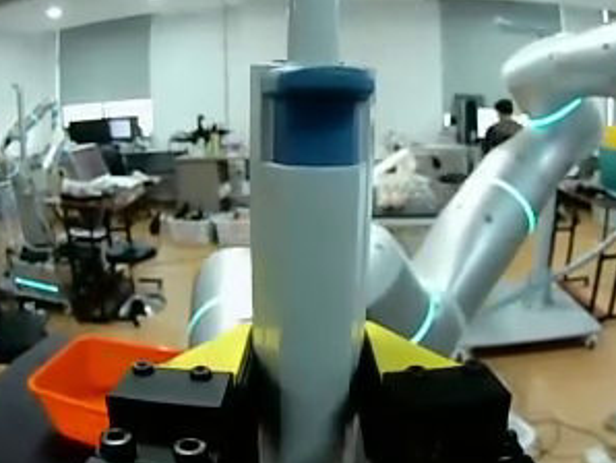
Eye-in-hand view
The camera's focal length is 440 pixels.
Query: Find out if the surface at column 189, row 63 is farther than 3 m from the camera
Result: Yes.
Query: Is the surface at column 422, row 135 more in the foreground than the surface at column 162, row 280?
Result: No.
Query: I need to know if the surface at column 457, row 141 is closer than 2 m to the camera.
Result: No.
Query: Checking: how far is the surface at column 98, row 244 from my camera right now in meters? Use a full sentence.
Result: From the viewpoint of this photo, the surface at column 98, row 244 is 2.63 m away.
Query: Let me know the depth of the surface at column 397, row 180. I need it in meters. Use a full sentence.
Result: The camera sees the surface at column 397, row 180 at a depth of 2.12 m.
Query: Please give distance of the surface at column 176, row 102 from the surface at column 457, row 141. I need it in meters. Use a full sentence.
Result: In the real scene, the surface at column 176, row 102 and the surface at column 457, row 141 are separated by 3.48 m, point to point.
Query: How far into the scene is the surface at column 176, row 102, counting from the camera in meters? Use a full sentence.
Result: From where the picture was taken, the surface at column 176, row 102 is about 5.18 m away.
